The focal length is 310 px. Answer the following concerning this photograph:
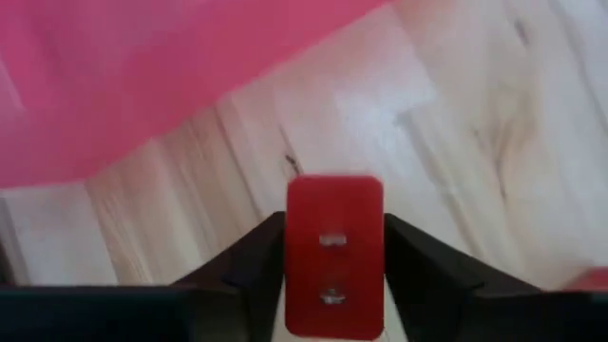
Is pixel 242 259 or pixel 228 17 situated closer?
pixel 242 259

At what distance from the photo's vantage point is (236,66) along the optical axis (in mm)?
158

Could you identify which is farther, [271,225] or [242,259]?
[271,225]

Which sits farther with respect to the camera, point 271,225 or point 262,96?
point 262,96

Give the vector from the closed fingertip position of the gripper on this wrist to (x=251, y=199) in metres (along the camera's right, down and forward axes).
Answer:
(-0.036, -0.005, 0.041)

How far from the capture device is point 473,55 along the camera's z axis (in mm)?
145

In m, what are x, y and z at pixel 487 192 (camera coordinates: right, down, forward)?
(0.083, 0.009, 0.139)

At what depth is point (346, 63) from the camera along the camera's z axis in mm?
152

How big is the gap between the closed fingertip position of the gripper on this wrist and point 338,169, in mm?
43

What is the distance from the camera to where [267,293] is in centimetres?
7.5

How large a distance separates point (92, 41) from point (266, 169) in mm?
121

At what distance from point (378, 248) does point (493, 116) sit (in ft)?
0.32

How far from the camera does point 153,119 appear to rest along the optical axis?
160 mm

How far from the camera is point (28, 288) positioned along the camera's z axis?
0.04 meters

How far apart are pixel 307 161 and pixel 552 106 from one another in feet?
0.37

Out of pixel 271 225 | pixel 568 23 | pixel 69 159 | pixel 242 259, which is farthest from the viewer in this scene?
pixel 69 159

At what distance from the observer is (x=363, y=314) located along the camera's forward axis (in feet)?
0.28

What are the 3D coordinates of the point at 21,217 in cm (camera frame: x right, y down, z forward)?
(-14.9, 2.3, 16.3)

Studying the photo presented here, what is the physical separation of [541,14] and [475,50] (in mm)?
34

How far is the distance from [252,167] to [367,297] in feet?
0.28

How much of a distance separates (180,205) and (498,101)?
0.16 meters

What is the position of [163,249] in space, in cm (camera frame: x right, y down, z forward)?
(-7.0, 3.8, 15.3)

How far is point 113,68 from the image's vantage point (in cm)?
16.5

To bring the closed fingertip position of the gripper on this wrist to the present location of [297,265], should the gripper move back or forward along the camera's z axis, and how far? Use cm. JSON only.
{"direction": "back", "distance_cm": 2.1}

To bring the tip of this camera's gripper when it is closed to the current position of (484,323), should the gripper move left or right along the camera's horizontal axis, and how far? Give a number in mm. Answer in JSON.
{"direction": "right", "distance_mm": 21}

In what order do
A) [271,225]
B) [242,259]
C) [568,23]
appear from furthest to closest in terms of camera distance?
[568,23] → [271,225] → [242,259]

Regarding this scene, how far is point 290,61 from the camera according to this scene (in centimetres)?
15.5
